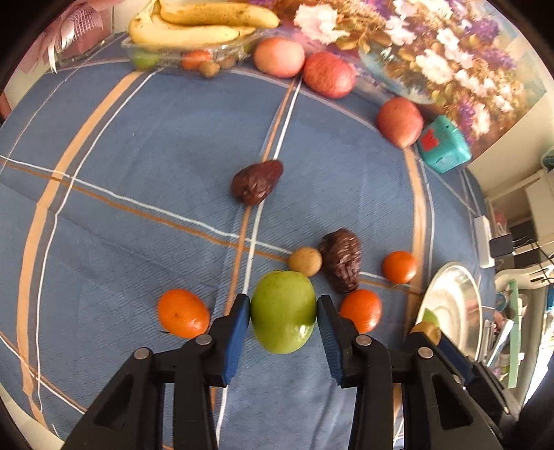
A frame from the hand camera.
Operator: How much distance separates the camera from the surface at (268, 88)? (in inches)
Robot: About 8.7 inches.
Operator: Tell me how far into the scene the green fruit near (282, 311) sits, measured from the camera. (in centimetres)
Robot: Around 10.5 centimetres.
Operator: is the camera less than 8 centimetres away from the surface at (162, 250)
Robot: no
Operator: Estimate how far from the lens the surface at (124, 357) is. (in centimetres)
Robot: Maybe 11.5 centimetres.
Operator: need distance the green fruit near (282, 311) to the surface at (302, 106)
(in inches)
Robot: Around 9.5 inches, point to point.
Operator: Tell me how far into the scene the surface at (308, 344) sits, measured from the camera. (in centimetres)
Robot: Around 16.5 centimetres.
